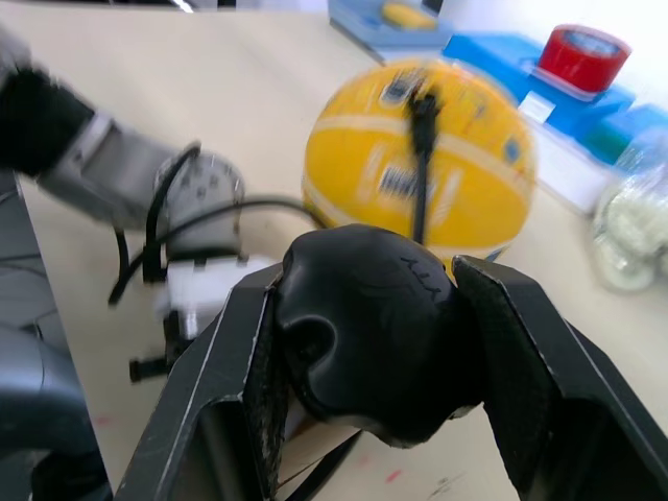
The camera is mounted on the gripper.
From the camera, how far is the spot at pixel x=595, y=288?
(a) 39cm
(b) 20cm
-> a
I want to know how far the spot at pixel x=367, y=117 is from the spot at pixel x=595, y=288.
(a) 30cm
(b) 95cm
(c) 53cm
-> a
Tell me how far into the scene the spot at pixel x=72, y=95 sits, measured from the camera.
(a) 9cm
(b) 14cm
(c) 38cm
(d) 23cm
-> d
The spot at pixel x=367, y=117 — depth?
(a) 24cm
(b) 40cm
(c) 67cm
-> a
